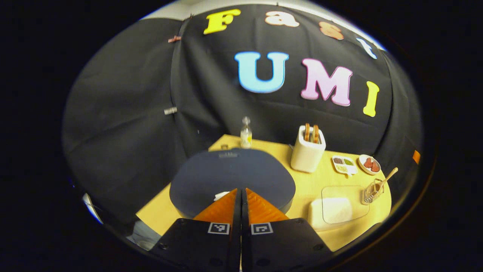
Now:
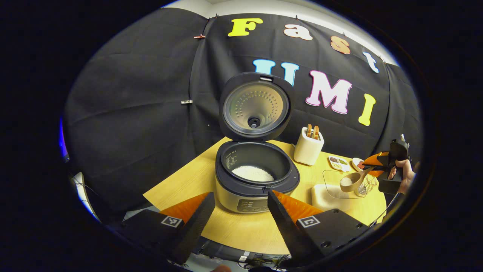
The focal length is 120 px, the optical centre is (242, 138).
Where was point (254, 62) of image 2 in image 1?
[236, 56]
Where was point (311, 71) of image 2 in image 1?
[304, 60]
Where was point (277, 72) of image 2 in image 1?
[264, 65]
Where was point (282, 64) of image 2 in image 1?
[268, 55]
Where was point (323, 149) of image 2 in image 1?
[326, 149]
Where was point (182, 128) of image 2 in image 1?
[172, 138]
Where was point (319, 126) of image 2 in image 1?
[319, 124]
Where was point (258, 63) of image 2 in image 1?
[241, 57]
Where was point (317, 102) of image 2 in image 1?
[315, 95]
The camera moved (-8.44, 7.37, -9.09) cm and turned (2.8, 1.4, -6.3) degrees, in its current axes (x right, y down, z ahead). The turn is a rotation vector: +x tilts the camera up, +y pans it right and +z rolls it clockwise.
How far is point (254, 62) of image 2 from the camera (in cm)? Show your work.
Same point in image 1: (236, 56)
Lens distortion: too large to triangulate
Depth ≈ 75.5 cm
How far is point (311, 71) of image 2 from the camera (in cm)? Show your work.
Same point in image 1: (304, 60)
Lens distortion: too large to triangulate
Depth ≈ 63.8 cm
